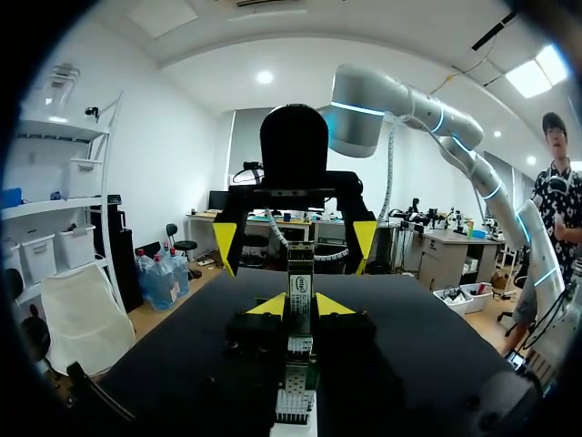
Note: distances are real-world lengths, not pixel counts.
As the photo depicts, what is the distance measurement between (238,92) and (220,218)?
298.0 cm

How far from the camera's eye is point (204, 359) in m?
0.222

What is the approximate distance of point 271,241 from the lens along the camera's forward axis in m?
2.881

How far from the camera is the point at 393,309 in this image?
0.403 metres

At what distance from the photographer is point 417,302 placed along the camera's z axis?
42.4 centimetres

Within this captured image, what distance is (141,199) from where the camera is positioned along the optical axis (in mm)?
1580

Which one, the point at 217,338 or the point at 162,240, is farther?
the point at 162,240

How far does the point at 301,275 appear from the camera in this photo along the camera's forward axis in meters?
0.116

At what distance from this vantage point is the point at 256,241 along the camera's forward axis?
211.6cm

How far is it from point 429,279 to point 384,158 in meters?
1.985

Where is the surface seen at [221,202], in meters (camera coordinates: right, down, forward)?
(-1.331, -0.340, 3.045)

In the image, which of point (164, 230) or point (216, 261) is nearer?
point (164, 230)

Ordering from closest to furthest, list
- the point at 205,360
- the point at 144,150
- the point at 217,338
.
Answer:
the point at 205,360
the point at 217,338
the point at 144,150

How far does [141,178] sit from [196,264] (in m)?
1.474

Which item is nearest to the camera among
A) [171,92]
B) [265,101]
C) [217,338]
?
[217,338]

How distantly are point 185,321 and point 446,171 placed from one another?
12.189 ft

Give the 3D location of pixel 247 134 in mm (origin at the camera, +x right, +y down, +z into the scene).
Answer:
(-900, -1524, 2972)

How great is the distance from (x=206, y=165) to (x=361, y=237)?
3.324 metres

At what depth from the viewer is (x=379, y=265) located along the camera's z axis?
2.350 m

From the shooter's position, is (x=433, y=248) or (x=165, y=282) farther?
(x=433, y=248)

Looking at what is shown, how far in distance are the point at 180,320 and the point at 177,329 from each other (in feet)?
0.109

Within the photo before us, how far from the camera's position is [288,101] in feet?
8.548

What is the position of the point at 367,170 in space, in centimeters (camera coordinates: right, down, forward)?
(106.8, -81.7, 280.8)
